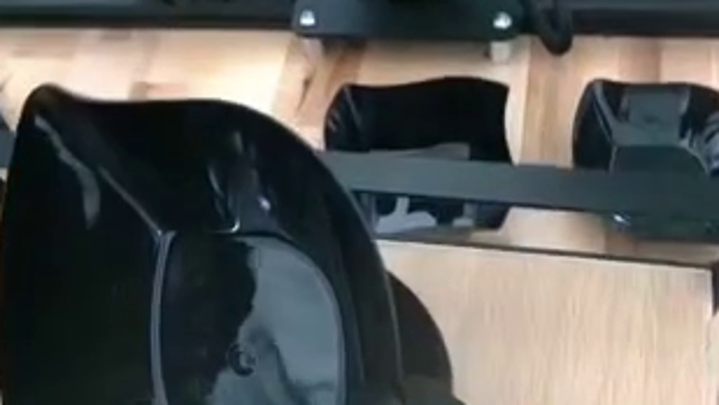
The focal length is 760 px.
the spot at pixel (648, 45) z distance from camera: 0.42 m
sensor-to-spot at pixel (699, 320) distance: 0.18 m
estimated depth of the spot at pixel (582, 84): 0.41 m
